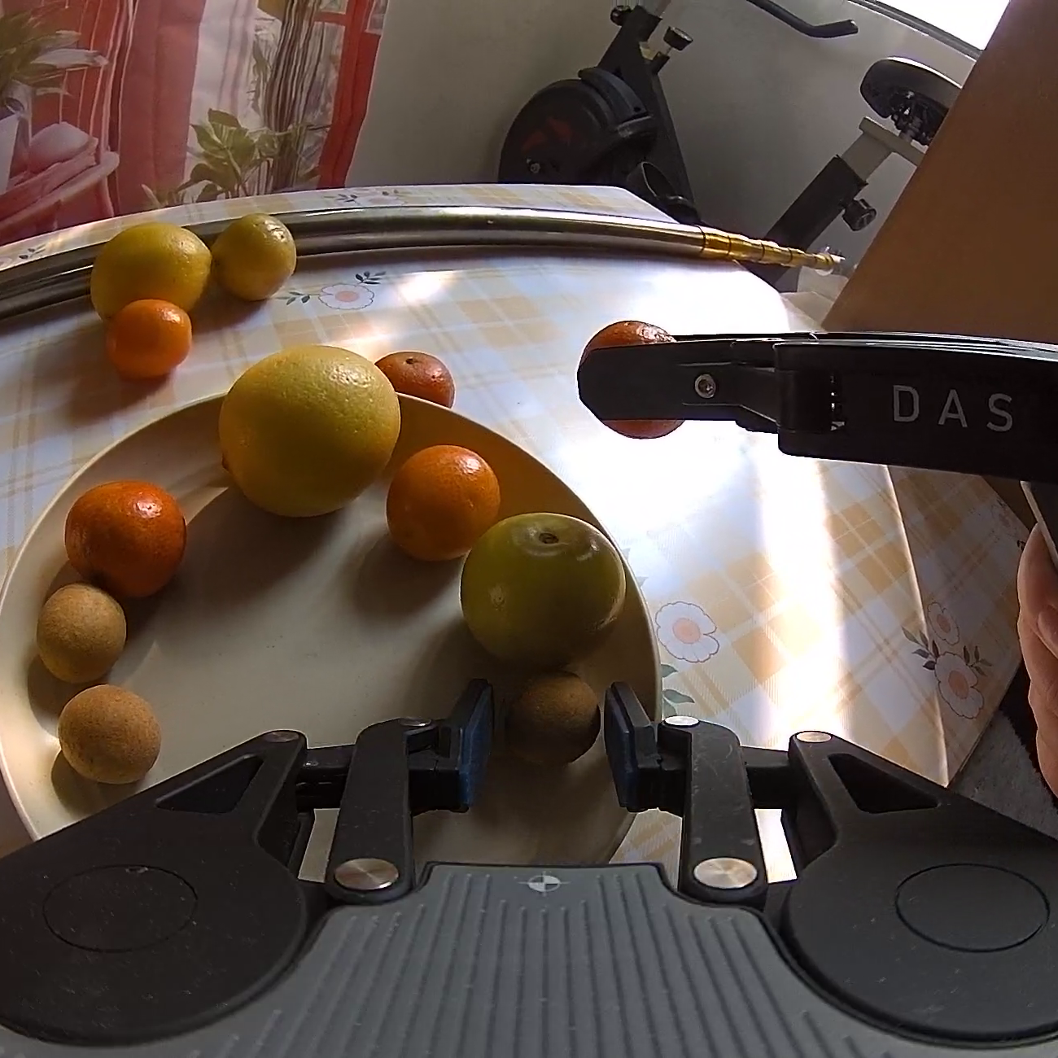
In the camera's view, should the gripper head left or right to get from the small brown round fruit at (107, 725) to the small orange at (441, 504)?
right
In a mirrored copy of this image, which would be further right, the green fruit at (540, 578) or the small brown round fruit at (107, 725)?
the small brown round fruit
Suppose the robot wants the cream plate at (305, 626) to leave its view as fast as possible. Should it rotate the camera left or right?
right
